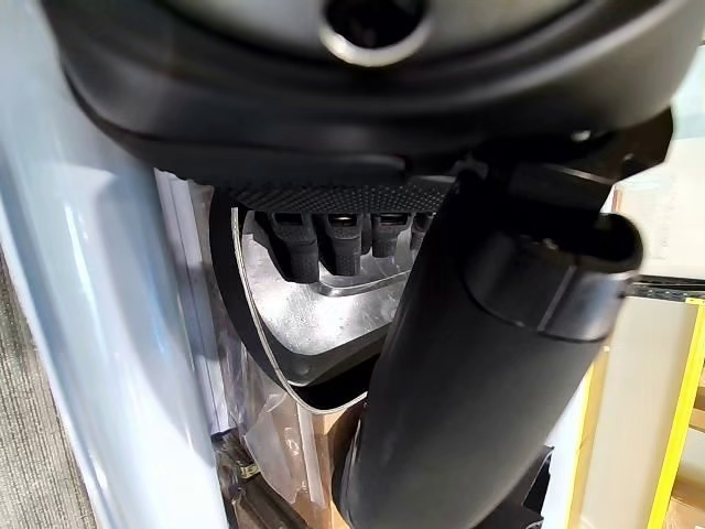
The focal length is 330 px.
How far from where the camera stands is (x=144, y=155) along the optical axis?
6.4cm

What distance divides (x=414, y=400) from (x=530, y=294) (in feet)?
0.130

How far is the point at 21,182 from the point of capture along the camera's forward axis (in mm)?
115

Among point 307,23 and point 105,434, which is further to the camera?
point 105,434

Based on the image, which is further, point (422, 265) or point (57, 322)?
point (57, 322)

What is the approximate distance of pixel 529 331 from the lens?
0.208 feet

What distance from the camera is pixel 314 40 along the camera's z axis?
0.042 m

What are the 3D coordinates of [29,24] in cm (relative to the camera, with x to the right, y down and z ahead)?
(-10.3, -7.7, 9.7)

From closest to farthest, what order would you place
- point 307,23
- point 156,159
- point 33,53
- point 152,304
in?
point 307,23 → point 156,159 → point 33,53 → point 152,304

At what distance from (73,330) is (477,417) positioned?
0.154 meters

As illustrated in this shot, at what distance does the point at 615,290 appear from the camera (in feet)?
0.194

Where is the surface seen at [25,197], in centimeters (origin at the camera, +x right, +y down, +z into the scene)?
(-12.1, -2.9, 11.6)

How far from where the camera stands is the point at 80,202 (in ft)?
0.400

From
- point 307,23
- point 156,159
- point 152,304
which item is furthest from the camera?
point 152,304

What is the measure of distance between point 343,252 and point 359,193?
0.071 metres

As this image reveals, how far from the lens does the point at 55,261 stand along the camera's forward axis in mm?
125

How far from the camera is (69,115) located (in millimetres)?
110

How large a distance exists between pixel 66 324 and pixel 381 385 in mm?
130

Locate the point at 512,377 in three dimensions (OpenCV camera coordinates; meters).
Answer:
(0.030, 0.020, 0.069)

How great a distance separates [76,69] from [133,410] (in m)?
0.148

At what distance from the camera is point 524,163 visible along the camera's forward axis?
5.6 cm

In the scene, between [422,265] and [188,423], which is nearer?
[422,265]

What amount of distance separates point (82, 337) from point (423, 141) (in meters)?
0.155
